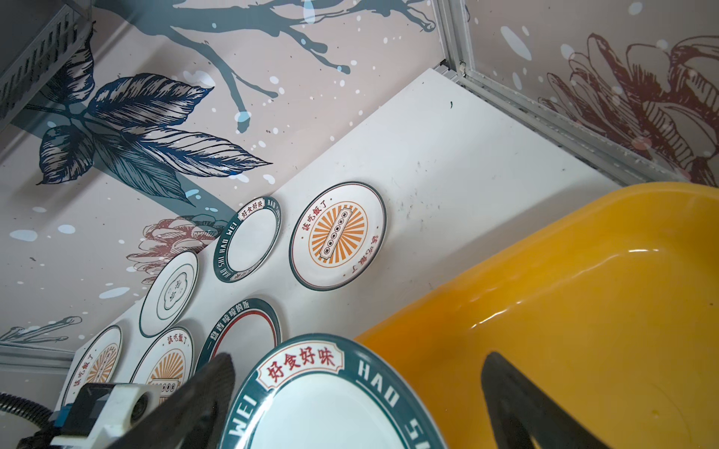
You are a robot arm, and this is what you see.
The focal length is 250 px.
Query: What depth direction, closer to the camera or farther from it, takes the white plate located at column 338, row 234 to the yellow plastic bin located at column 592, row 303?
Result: closer
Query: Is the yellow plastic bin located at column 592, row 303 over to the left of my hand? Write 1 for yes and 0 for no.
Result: 0
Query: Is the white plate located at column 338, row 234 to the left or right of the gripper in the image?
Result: left
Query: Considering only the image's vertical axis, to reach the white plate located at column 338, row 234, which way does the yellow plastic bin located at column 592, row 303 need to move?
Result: up
